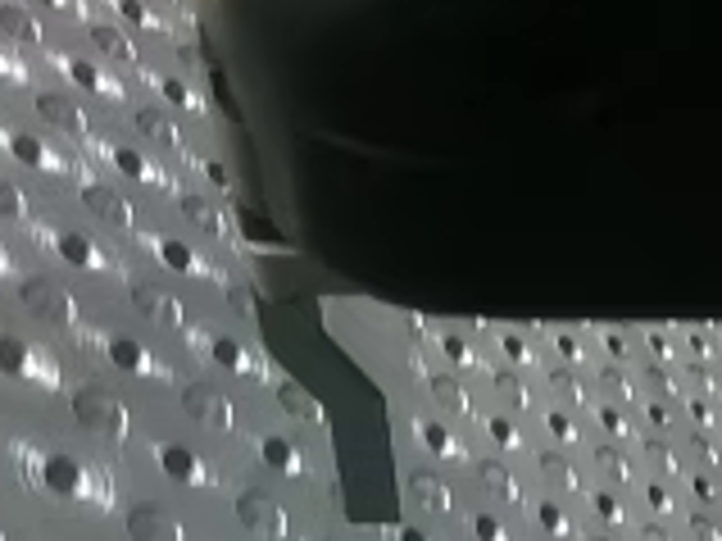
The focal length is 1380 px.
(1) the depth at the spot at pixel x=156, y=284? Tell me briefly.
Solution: The depth is 23.5 centimetres.
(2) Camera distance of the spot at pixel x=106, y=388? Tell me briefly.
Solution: Its depth is about 21.3 centimetres.
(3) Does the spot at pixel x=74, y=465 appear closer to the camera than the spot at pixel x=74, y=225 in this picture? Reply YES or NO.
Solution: YES.
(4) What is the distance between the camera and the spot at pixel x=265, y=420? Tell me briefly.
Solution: The spot at pixel x=265, y=420 sits about 23.0 centimetres away.
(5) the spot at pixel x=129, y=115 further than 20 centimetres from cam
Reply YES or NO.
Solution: YES.
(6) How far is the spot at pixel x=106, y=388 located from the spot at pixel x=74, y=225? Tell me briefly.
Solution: Straight line: 3.2 centimetres.
